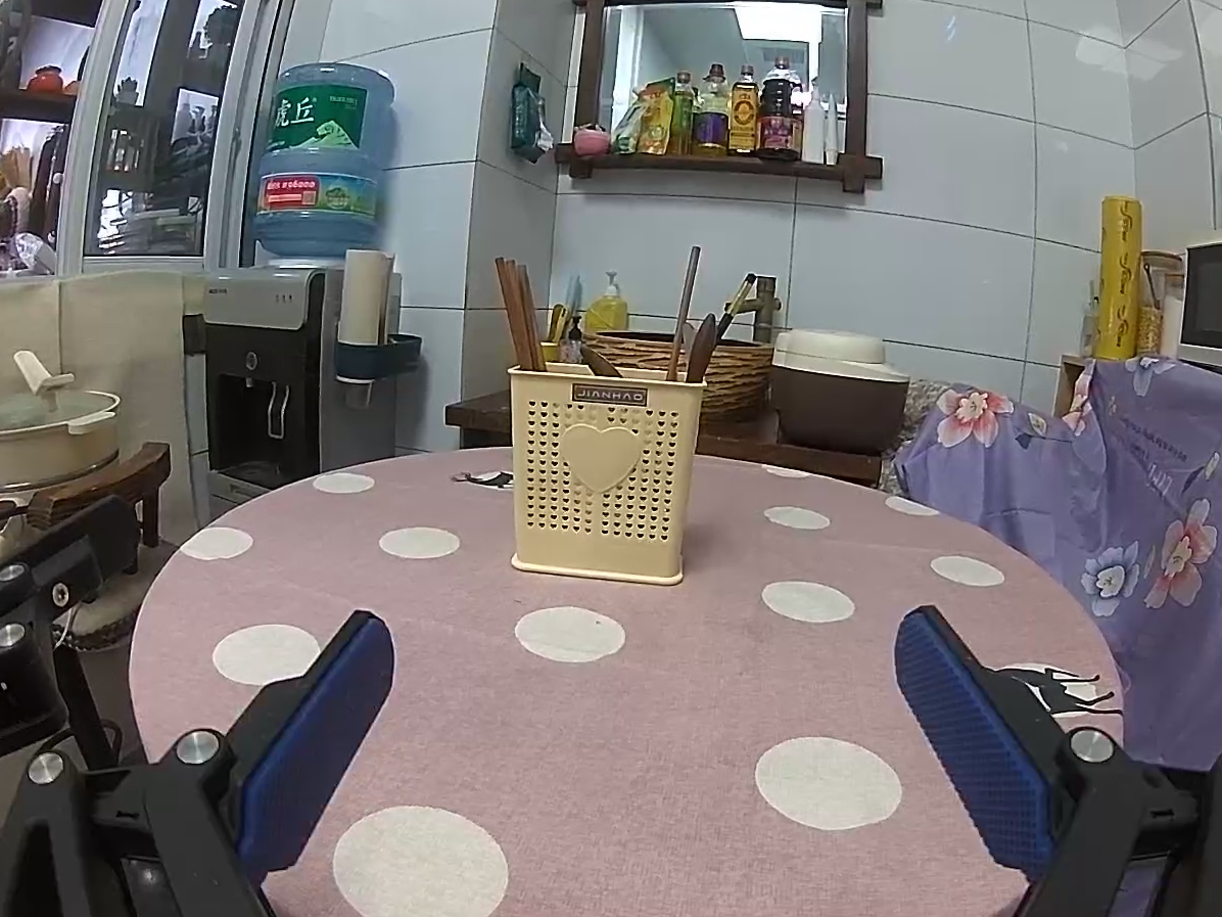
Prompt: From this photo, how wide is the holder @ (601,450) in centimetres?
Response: 13.1 centimeters.

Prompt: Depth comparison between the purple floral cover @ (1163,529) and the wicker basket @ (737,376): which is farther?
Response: The wicker basket.

